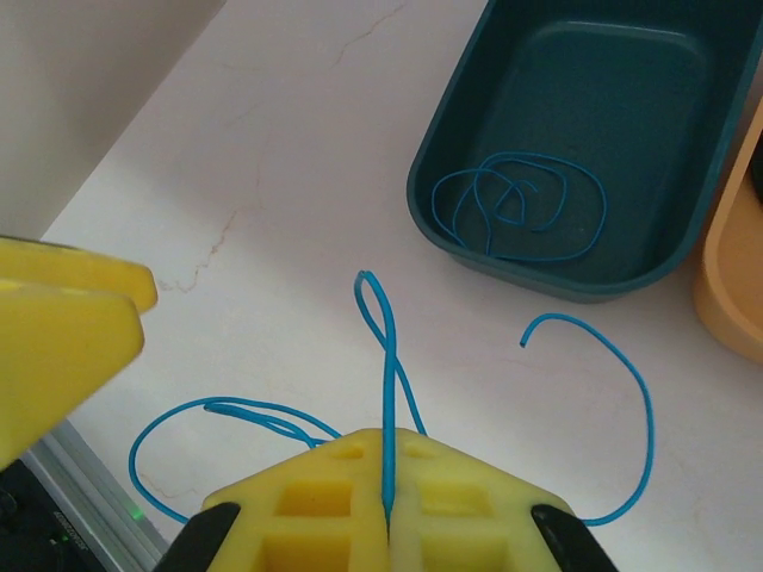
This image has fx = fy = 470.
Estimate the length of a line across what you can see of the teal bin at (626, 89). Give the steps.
Actual size: about 16.5 cm
Edge pixels: (451, 81), (721, 169)
Apparent size = sqrt((721 - 451)^2 + (169 - 81)^2) = 284 px
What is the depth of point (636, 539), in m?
0.26
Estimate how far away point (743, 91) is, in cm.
25.2
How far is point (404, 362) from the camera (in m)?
0.33
